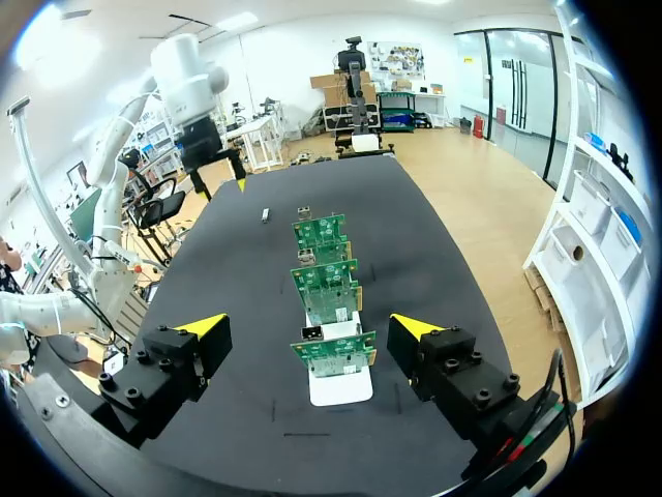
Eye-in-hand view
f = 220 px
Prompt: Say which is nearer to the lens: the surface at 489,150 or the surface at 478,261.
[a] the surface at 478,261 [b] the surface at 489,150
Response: a

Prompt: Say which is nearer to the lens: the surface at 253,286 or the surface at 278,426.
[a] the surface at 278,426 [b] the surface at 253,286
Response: a

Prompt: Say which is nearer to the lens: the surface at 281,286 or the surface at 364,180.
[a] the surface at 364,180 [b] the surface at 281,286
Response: b

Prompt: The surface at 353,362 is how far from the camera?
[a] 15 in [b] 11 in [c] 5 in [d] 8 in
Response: d

